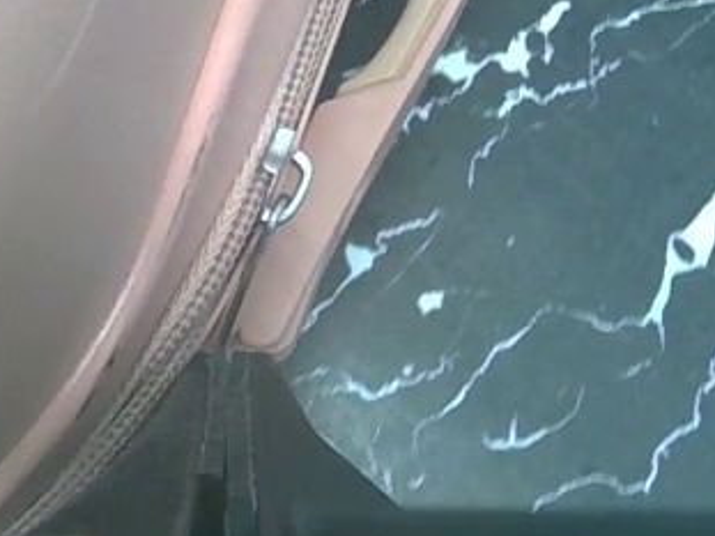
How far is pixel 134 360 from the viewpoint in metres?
0.134

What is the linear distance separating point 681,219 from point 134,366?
176mm

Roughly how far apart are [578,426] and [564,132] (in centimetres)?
7.6

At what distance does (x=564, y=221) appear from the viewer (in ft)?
0.866

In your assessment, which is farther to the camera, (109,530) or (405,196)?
(405,196)

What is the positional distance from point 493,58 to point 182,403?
181 mm

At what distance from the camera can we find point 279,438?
0.345ft

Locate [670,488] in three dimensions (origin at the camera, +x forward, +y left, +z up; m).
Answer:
(0.251, -0.074, -0.053)

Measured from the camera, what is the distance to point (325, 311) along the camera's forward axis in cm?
25.4

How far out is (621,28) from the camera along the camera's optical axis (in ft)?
0.910

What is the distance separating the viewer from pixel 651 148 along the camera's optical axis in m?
0.270

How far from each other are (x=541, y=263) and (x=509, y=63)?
55 millimetres

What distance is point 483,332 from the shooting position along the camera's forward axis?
25.6cm

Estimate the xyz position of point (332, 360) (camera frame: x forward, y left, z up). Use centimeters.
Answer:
(25.1, 0.7, -2.3)

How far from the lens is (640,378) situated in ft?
0.841

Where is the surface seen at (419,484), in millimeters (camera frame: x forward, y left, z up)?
(247, -14, -52)

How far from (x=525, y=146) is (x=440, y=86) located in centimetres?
2.7

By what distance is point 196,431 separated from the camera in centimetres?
10.7

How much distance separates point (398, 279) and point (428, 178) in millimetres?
28

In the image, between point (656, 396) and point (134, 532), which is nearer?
point (134, 532)
